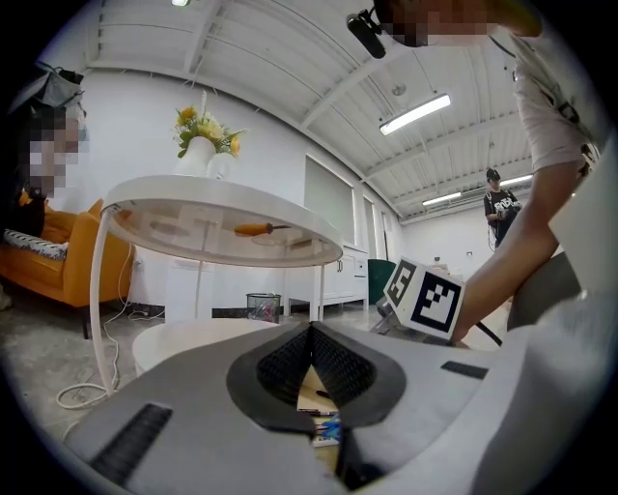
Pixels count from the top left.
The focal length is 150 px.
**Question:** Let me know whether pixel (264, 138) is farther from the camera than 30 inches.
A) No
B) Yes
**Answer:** B

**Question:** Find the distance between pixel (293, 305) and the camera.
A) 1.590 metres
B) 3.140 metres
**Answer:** A

